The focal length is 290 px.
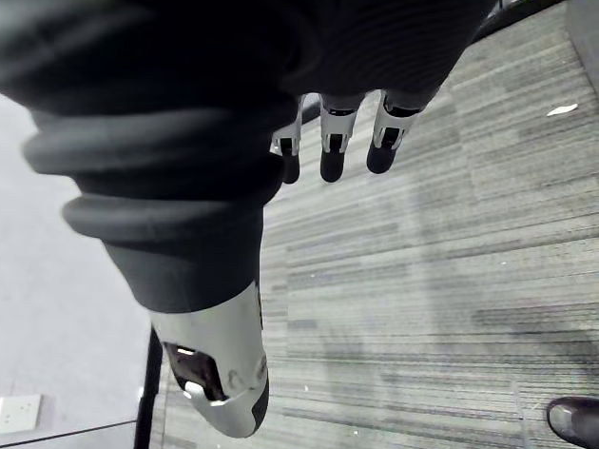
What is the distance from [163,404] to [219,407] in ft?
3.861

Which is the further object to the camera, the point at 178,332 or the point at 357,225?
the point at 357,225

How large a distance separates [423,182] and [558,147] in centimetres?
25.0

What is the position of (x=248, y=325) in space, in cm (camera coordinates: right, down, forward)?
(-1.3, 2.6, 7.1)

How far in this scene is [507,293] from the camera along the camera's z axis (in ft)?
1.809

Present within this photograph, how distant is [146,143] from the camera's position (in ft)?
0.142

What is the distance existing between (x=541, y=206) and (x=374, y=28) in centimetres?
68.0

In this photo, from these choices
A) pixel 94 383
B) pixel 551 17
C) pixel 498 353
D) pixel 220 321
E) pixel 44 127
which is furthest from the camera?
pixel 94 383

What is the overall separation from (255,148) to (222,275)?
2.7 centimetres

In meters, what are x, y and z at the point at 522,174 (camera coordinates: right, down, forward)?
(0.451, -0.101, 0.598)

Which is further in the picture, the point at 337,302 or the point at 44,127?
the point at 337,302

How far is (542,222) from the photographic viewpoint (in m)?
0.556

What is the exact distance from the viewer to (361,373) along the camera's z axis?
653 millimetres

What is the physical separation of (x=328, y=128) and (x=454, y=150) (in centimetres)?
64.0

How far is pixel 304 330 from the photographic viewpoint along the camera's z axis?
2.510 ft

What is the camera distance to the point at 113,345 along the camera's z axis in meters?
0.898

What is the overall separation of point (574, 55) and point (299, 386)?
0.971 metres

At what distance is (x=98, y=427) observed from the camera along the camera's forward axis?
0.807 m

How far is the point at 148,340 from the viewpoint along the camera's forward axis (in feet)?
3.261

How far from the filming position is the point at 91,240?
3.041ft

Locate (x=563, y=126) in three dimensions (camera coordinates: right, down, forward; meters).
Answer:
(0.523, -0.195, 0.585)

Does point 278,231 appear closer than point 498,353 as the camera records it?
No

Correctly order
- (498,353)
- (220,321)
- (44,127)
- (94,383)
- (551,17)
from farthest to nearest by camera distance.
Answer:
(94,383) > (551,17) > (498,353) > (220,321) > (44,127)
